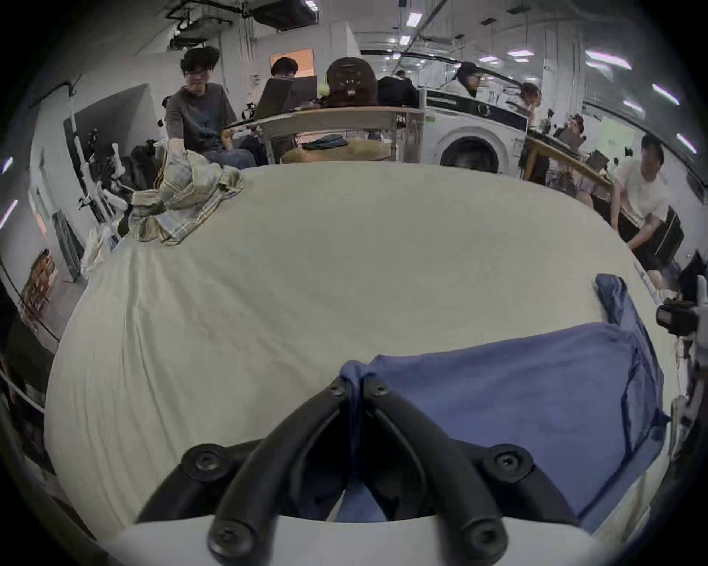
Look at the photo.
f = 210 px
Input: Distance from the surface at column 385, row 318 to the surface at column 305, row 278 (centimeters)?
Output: 11.0 centimeters.
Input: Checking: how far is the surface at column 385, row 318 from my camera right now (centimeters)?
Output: 21.5 centimeters.
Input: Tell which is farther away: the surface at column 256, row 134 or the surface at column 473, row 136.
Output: The surface at column 256, row 134.
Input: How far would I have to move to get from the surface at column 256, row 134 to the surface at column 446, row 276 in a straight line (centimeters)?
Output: 137.6 centimeters.
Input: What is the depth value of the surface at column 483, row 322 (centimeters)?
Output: 20.4 centimeters.
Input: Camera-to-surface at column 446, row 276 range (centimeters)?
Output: 25.2 centimeters.
